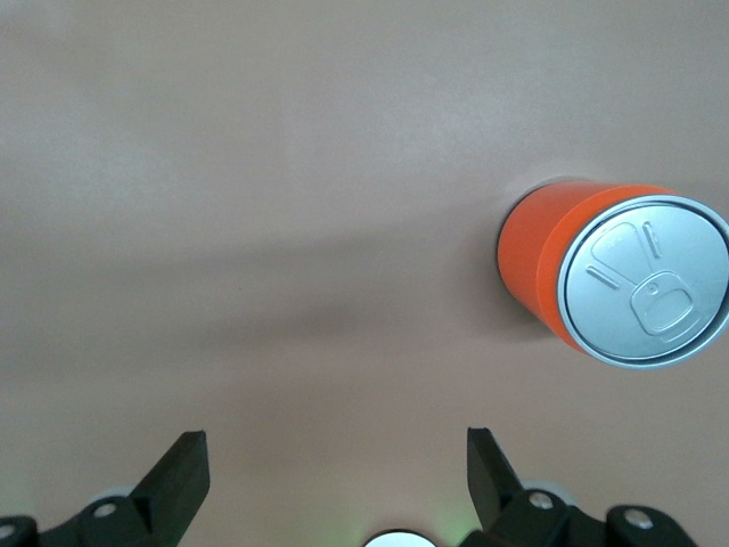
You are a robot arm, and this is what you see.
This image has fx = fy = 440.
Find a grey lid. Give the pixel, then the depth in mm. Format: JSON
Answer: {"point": [603, 280], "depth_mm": 399}
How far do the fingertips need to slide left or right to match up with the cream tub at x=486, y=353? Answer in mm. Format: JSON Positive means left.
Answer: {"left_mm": null}
